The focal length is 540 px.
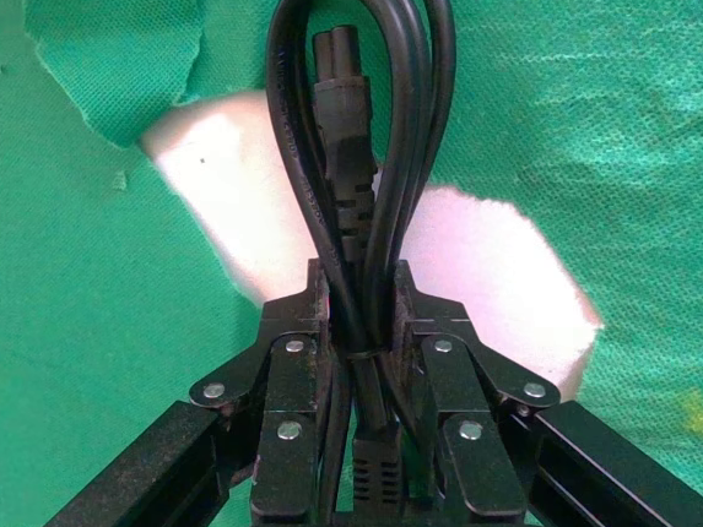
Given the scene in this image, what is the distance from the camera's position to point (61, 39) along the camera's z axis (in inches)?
7.24

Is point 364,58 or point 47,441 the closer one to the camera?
point 364,58

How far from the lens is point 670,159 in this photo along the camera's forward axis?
0.141 m

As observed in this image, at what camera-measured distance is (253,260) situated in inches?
7.51

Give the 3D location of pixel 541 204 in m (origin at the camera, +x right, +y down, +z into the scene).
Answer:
(0.054, -0.017, 0.154)

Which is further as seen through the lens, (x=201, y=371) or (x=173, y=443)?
(x=201, y=371)

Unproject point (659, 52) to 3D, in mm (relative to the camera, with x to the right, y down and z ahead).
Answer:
(76, -53, 136)

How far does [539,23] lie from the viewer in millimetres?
142

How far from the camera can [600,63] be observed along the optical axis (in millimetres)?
141

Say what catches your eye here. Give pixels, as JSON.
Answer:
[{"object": "power cord", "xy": [353, 120]}]

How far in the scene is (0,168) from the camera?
8.54 inches

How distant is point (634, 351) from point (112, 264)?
0.621ft

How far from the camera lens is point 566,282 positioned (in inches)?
6.25

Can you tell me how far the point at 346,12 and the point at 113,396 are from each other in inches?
7.42

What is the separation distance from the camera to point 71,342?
23.4cm

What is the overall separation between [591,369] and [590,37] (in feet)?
0.309

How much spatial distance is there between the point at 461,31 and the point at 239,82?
0.234 feet

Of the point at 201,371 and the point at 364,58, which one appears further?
the point at 201,371
